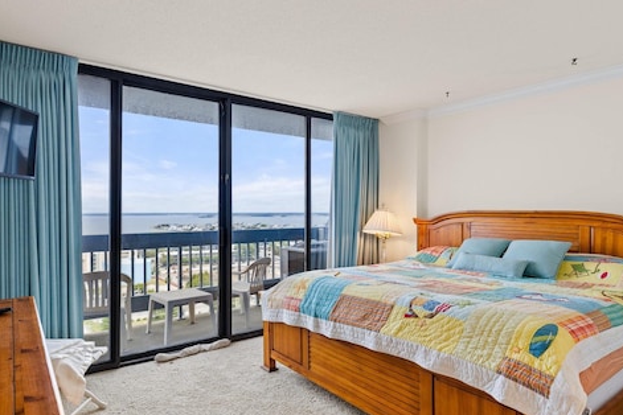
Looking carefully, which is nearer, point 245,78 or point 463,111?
point 245,78

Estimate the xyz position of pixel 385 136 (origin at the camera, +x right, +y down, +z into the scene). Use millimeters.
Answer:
(877, -854, 5064)

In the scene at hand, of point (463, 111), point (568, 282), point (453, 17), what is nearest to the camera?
point (453, 17)

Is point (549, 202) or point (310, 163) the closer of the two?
point (549, 202)

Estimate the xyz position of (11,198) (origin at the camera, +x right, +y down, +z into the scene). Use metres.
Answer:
(-2.03, -0.06, 2.56)

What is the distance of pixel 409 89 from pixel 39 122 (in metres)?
3.07

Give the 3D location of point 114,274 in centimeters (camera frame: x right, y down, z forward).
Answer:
(-159, 54, 310)

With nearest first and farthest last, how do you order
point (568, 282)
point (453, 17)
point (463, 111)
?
point (453, 17)
point (568, 282)
point (463, 111)

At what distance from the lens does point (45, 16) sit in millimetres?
2259

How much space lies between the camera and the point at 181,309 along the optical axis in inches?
149

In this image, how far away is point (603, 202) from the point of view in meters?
3.54

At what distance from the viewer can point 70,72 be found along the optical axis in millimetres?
2835

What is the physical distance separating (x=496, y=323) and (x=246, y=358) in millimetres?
2153

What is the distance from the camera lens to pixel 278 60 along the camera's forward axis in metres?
3.06

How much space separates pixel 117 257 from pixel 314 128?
8.33 ft

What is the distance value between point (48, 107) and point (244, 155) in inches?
69.1

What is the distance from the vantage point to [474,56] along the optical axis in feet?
10.2

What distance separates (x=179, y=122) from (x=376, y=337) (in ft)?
8.31

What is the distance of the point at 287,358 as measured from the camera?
117 inches

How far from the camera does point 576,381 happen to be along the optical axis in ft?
5.53

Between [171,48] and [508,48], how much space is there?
233cm

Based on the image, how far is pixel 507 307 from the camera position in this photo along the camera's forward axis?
6.87ft

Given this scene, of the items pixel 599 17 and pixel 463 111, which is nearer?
pixel 599 17
